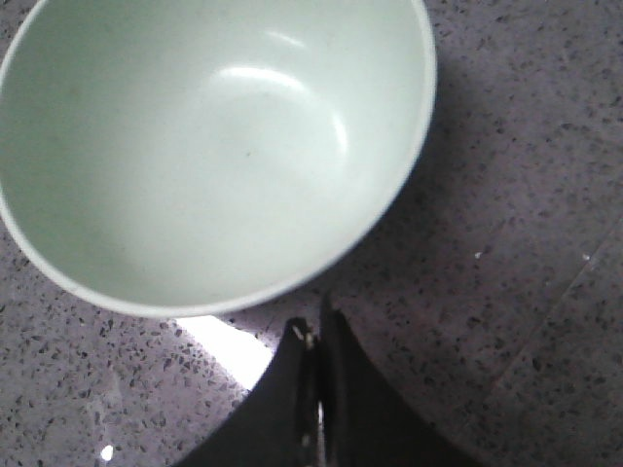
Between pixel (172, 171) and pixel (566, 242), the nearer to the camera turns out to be pixel (566, 242).
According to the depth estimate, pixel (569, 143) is 16 cm from the camera.
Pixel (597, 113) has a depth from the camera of 16 cm.
